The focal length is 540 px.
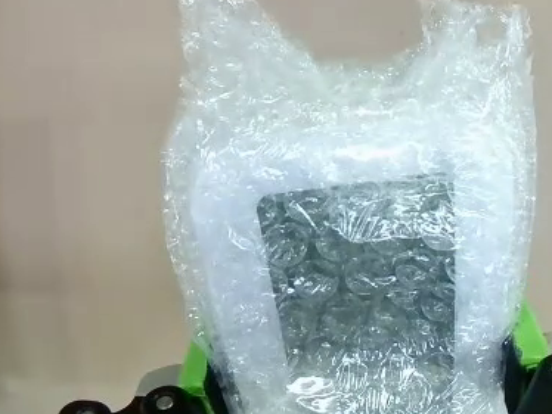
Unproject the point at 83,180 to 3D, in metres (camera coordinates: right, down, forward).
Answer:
(-0.159, -0.019, 0.422)

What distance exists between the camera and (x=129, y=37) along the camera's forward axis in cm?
40.7

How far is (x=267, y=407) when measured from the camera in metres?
0.123

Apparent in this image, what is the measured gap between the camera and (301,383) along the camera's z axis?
0.120 meters

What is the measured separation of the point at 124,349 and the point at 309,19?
1.040ft

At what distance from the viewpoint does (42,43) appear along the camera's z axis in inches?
16.03

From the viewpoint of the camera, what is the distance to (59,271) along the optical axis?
1.417 feet

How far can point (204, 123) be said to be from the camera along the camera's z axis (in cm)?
10.1

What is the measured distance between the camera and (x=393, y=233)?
104 millimetres

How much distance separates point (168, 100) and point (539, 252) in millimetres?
343

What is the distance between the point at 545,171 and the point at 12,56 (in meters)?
0.473

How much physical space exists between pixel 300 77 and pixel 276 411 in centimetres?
7.8

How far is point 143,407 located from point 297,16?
35.9 centimetres

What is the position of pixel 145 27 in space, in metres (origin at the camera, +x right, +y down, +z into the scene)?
(-0.108, -0.143, 0.406)

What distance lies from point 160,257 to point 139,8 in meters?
0.203

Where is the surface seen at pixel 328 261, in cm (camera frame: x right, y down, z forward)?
(1.0, 1.1, 10.7)

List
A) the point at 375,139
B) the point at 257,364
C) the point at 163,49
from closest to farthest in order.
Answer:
the point at 375,139 < the point at 257,364 < the point at 163,49

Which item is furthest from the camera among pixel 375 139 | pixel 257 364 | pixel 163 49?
pixel 163 49

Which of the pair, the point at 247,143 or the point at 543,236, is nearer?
the point at 247,143

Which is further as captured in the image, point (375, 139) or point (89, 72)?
point (89, 72)

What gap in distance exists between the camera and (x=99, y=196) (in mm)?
424

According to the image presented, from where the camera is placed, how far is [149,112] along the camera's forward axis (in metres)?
0.415

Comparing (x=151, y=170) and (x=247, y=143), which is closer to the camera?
(x=247, y=143)
